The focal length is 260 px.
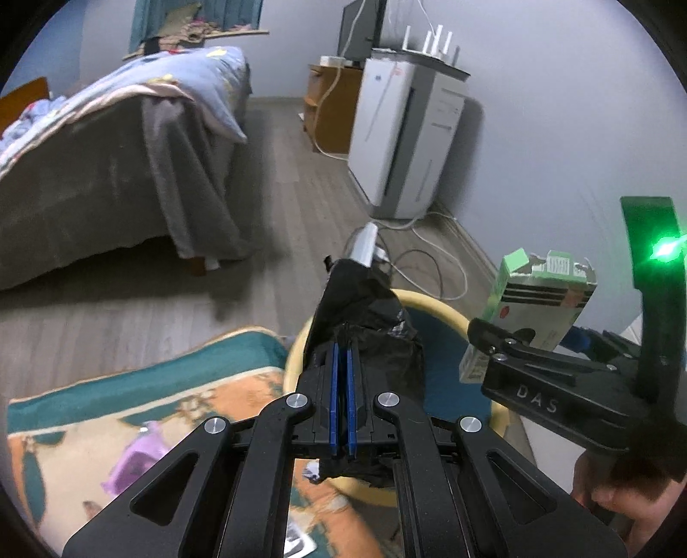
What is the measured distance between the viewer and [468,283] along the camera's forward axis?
781mm

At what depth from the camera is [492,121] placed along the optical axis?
2.020 ft

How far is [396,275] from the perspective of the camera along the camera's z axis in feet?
2.480

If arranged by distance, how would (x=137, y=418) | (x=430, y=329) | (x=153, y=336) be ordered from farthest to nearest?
(x=153, y=336) > (x=430, y=329) > (x=137, y=418)

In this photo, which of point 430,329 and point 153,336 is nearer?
point 430,329

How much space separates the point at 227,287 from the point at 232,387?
0.437 meters

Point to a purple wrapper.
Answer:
[138,462]

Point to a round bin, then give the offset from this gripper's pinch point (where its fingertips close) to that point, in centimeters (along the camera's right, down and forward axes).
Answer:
[447,310], offset (13.8, 0.1, 20.4)

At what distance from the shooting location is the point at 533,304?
0.130m

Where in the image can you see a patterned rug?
(142, 404)

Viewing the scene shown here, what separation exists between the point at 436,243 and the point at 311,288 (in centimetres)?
48.9

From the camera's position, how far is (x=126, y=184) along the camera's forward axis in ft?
1.278

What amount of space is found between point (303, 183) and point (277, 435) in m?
1.094

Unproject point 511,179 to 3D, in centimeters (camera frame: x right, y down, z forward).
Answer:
(48.8, -30.4, 61.4)

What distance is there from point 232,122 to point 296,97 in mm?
2484

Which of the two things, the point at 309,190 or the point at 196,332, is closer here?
the point at 196,332

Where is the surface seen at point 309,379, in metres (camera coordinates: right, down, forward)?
(-0.013, 0.035, 0.093)

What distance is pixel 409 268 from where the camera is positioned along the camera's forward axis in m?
0.784

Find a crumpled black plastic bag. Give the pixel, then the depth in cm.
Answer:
[365, 318], 16.5 cm

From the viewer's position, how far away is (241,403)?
0.784 ft

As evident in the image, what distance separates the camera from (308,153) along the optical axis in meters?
1.297
